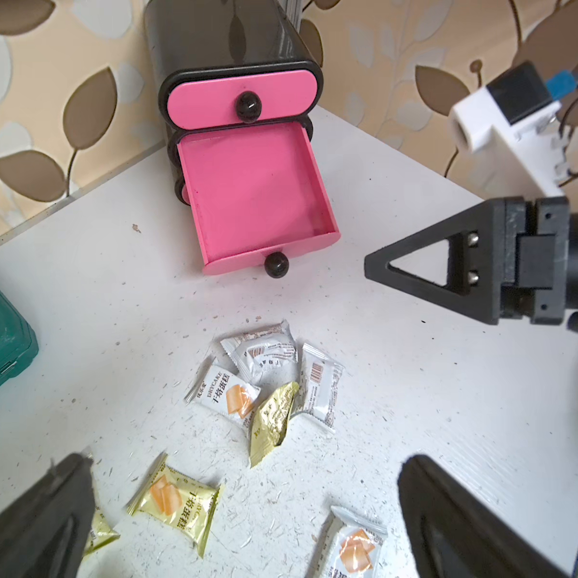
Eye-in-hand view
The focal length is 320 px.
Query: Nearer to the end effector: the shiny round black ball knob at (248, 105) or the white packet at (354, 538)?
Result: the white packet
